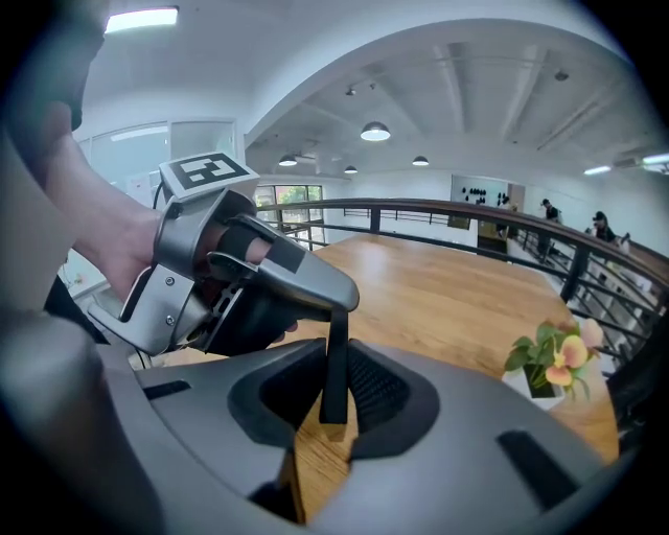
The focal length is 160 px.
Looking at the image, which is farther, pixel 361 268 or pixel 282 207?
pixel 282 207

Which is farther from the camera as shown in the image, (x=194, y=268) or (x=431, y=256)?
(x=431, y=256)

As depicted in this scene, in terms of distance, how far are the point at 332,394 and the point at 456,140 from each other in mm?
5993

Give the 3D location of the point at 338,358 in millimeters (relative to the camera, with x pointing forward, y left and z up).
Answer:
(80, -1, -54)

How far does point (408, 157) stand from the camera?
4.415m

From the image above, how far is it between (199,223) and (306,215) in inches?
244.68

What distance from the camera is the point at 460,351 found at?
0.207 meters

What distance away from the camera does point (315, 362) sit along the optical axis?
7.1 centimetres

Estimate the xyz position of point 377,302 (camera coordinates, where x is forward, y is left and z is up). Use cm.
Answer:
(35.3, -9.6, -9.1)

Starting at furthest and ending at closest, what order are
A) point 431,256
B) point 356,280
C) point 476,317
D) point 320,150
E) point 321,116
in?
point 320,150 > point 321,116 > point 431,256 > point 356,280 > point 476,317

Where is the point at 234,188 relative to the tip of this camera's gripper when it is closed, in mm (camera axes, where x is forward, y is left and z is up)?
(3, 77, 115)

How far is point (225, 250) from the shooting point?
0.348 ft

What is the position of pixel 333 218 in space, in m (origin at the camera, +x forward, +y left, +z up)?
(6.703, 0.106, 1.933)

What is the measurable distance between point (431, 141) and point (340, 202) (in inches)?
195.85

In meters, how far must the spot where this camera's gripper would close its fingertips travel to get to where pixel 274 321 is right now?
0.052

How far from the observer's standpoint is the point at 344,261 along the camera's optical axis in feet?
1.896

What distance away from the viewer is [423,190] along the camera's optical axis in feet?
15.991

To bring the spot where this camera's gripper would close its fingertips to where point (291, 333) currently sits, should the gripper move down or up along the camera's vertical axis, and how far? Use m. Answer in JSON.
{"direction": "down", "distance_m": 0.079}

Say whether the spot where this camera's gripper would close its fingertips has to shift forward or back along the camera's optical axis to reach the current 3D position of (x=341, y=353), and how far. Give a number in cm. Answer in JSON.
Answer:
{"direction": "back", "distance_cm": 2.4}

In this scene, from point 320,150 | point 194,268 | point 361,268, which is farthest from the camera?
point 320,150

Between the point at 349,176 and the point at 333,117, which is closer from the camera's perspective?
the point at 333,117

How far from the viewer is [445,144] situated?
11.561 ft

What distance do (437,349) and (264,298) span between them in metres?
0.277

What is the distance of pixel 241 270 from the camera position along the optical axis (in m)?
0.108

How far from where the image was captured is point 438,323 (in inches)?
10.85

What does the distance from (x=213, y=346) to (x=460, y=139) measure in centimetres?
603.8
